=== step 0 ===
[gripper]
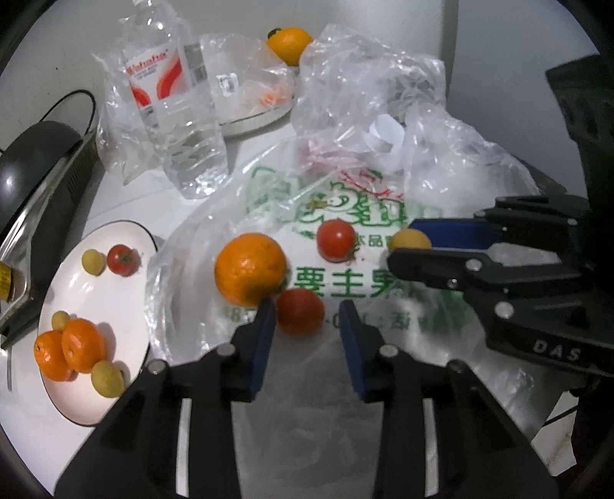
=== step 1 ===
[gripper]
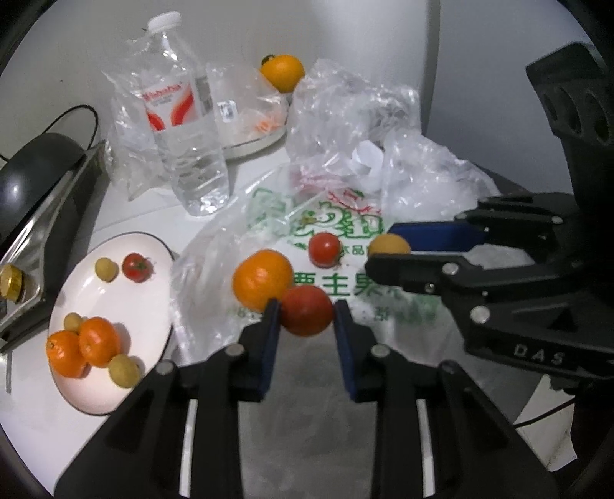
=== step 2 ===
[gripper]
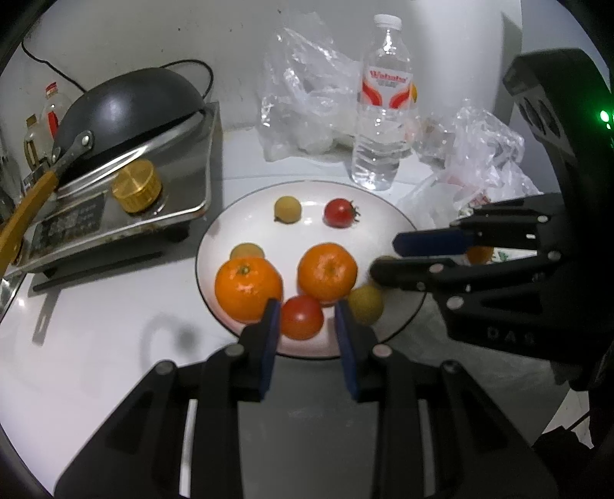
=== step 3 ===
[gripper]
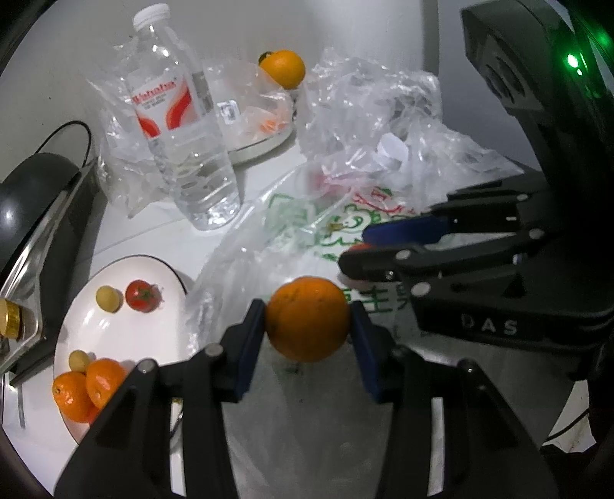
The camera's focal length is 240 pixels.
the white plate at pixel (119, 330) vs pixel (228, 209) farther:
Pixel (228, 209).
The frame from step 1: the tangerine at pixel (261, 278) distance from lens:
14 cm.
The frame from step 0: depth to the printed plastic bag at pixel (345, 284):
15 cm.
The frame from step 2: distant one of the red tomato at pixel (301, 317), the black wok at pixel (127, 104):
The black wok.
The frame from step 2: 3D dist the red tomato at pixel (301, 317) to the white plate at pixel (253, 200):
14 cm.
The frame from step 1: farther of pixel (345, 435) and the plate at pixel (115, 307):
The plate at pixel (115, 307).
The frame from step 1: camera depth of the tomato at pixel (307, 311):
11 cm.
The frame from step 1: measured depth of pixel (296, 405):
12 cm.
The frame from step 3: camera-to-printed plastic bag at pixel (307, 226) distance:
20 cm.
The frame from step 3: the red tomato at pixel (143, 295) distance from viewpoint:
15 cm.
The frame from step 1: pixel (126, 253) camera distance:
19 cm.
